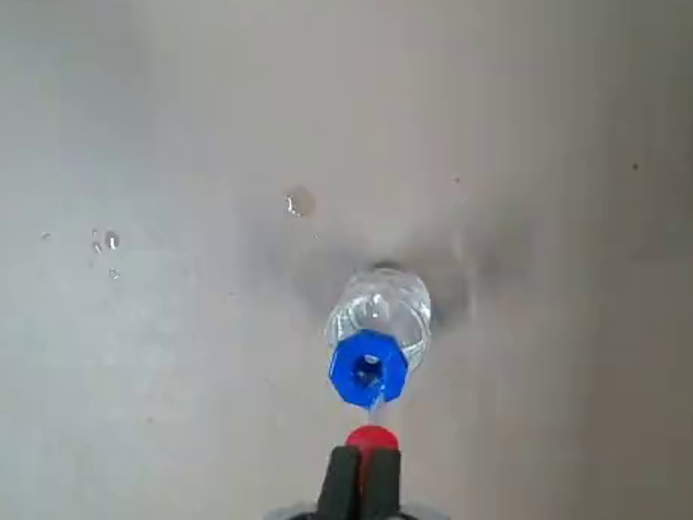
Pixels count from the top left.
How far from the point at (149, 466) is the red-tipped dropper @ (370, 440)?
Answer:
about 31.2 centimeters
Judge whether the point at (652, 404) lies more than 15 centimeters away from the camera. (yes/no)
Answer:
yes
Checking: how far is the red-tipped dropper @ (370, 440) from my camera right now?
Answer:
about 15.5 centimeters
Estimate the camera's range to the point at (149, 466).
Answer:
about 41.6 centimeters
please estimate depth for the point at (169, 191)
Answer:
about 37.5 centimeters
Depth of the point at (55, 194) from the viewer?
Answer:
about 38.7 centimeters
